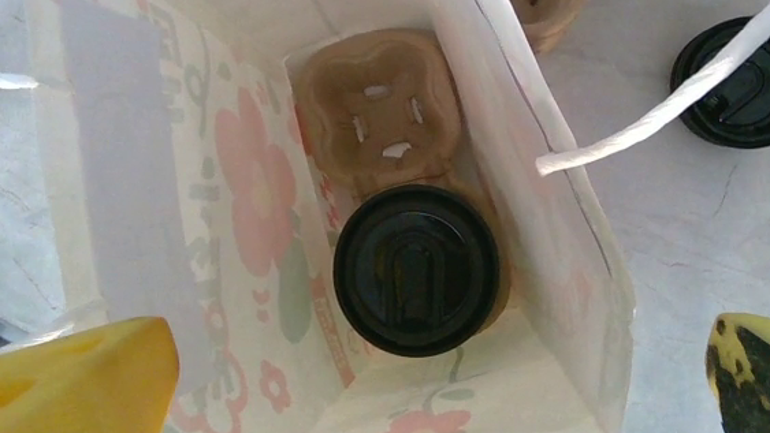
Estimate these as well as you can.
With only the camera's flash lighting them and equally reflective surfaces, which should I tell someone will look dimmer, the brown pulp carrier located at (x=376, y=105) or the takeout coffee located at (x=416, y=269)?
=> the brown pulp carrier
If you swept your gaze across the photo from one side edge to the other, which edge, right or left, should you start from to reach the loose black lid located at (x=746, y=84) as early as possible?
=> right
If the brown pulp carrier located at (x=376, y=105) and the takeout coffee located at (x=416, y=269) were slid sideways until both sat on one line of sight from the camera, which would be hidden behind the other, the takeout coffee located at (x=416, y=269) or the brown pulp carrier located at (x=376, y=105)?
=> the brown pulp carrier
Approaching the loose black lid located at (x=746, y=84) to sweep it over to the brown pulp carrier located at (x=376, y=105): come at it from the right or left, in camera terms?
=> right
From the camera's view, which way would the brown pulp carrier located at (x=376, y=105) have to be slid to move it toward the gripper, left or right?
=> right
